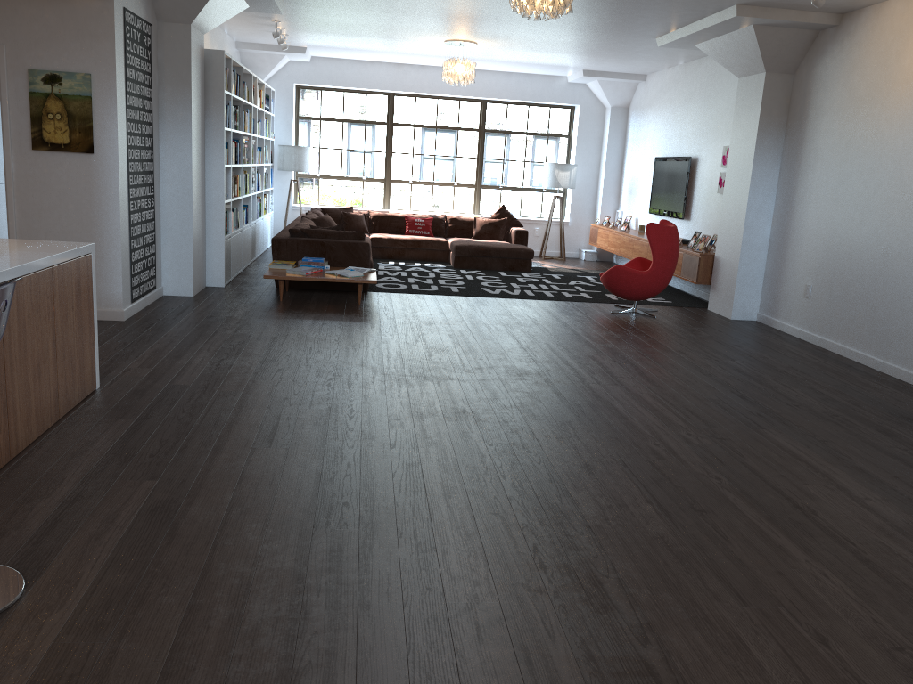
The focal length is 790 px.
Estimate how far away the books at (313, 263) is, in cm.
841.3
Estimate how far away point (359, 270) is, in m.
8.395
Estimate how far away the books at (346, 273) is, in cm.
805.9
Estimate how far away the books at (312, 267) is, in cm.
841.8
